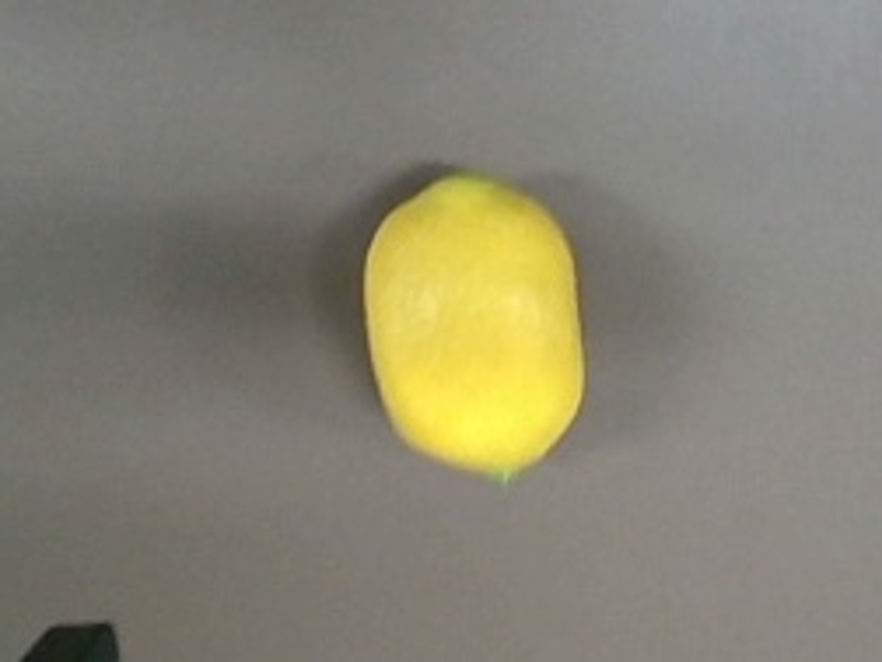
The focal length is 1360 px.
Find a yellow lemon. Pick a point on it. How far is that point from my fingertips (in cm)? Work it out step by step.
Where the fingertips would meet: pixel (525, 635), depth ≈ 16.4 cm
Yellow lemon: pixel (470, 267), depth ≈ 34.8 cm
Ahead = object depth − fingertip depth = 34.8 − 16.4 = 18.4 cm
Right of the fingertips ≈ -2.6 cm
Down from the fingertips ≈ -2.7 cm
Straight-line distance = √(ahead² + right² + down²) = √(18.4² + (-2.6)² + (-2.7)²) = 18.8 cm
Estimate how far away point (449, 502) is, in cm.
41.5
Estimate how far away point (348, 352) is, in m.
0.405
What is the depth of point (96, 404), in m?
0.406
